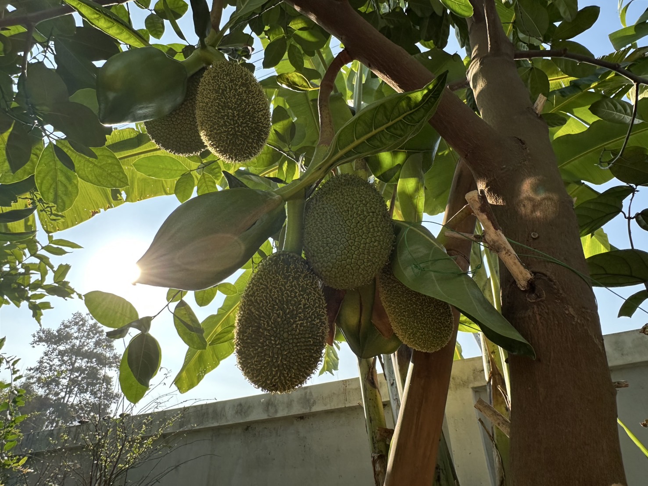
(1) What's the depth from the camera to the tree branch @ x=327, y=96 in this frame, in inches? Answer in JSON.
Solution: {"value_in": 30.1}
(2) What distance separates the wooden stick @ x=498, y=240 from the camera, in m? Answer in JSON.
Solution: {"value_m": 0.569}
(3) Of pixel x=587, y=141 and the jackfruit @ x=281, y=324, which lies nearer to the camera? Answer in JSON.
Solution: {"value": "jackfruit @ x=281, y=324"}
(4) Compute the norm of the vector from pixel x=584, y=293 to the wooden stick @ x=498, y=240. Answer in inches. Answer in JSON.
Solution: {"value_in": 3.9}
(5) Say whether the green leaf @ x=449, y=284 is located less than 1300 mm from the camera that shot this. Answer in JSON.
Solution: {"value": true}
